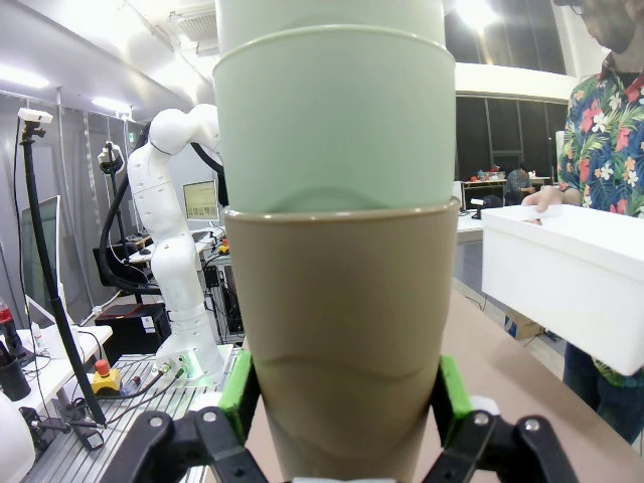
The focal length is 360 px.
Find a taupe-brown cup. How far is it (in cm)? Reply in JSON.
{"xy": [343, 292], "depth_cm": 8.8}
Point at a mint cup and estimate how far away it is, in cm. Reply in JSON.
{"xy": [338, 113], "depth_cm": 7.8}
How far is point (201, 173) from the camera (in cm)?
313.3
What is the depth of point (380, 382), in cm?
9.7
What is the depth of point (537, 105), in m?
5.561
